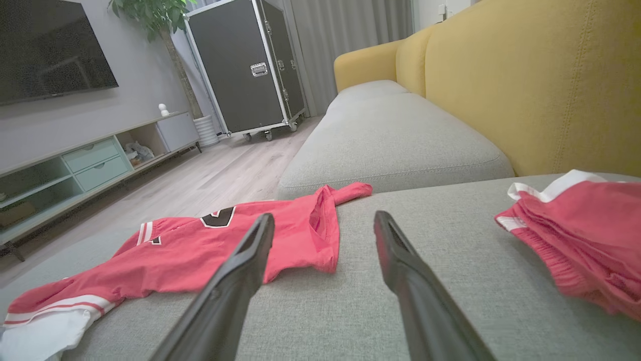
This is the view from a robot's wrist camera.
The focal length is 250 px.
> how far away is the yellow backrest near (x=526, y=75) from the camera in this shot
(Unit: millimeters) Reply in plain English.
The depth is 480 millimeters.
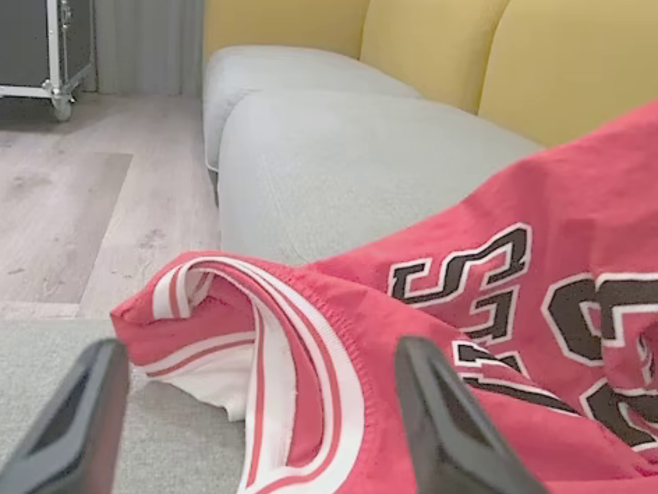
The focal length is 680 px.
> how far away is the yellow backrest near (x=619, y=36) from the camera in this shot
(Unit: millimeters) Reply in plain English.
The depth is 1196 millimeters.
